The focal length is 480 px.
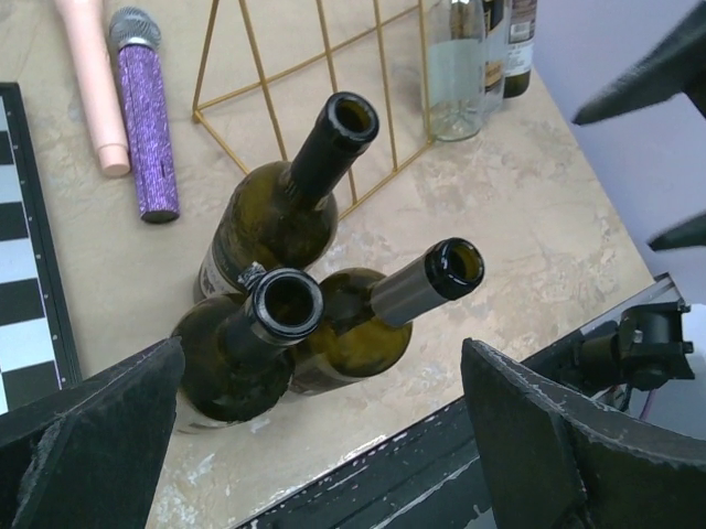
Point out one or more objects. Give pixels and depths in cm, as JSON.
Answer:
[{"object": "bottles", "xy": [241, 353], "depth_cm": 21.6}]

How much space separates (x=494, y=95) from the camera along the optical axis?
0.680 metres

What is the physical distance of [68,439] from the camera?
3.12 inches

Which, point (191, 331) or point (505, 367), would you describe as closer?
point (505, 367)

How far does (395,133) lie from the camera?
0.652 meters

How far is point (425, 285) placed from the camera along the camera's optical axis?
0.758 feet

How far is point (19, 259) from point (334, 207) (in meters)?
0.274

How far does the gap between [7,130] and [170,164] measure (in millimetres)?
139

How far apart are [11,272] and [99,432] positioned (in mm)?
366

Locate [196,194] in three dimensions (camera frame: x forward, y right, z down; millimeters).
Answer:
(494, -164, -73)

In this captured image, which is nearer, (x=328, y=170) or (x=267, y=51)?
(x=328, y=170)

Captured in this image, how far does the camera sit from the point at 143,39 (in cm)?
48.5

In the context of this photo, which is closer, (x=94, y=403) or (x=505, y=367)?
(x=94, y=403)

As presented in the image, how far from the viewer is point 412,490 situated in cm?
47.3

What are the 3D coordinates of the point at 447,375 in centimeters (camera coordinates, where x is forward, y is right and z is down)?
(54.8, 10.9, 12.8)

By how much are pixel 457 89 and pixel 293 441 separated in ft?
1.562

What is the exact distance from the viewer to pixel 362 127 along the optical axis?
237 mm

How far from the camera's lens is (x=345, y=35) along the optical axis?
68.0 centimetres
